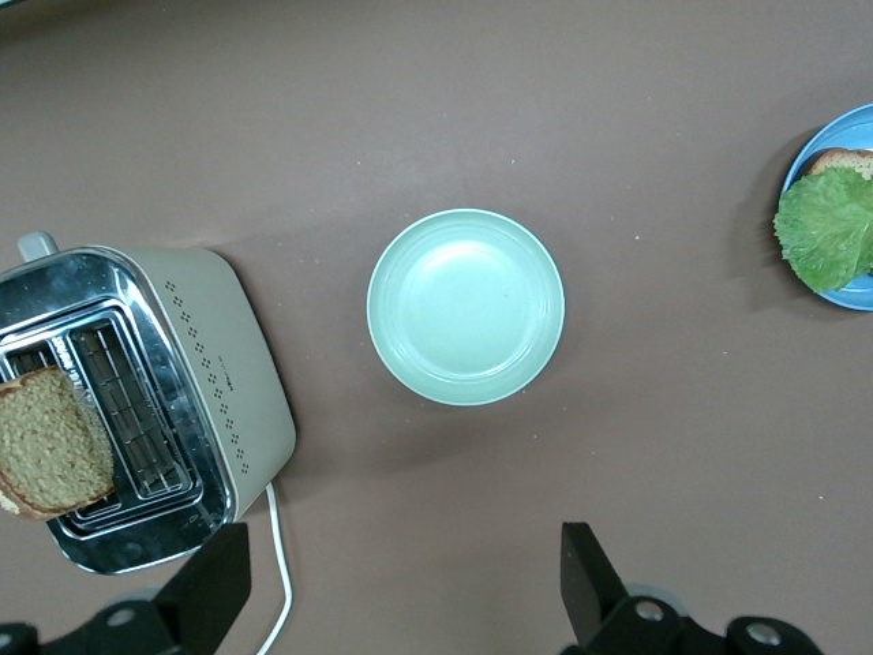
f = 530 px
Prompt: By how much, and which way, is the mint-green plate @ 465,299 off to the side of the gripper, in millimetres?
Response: Right 35 millimetres

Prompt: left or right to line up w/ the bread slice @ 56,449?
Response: Left

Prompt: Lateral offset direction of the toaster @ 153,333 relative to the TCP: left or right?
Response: Left

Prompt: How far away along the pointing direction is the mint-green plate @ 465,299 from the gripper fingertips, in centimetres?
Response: Approx. 39.2 centimetres

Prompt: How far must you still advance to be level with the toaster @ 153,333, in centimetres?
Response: Approx. 22.3 centimetres

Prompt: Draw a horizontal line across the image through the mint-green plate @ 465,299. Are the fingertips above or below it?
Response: Below

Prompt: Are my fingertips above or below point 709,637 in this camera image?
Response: Above

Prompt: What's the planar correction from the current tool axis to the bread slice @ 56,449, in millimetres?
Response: Left 274 millimetres / down 43 millimetres

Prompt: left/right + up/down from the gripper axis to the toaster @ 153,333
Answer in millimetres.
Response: Left 200 millimetres / up 43 millimetres

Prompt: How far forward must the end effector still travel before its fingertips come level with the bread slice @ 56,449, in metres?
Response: Approx. 0.219 metres

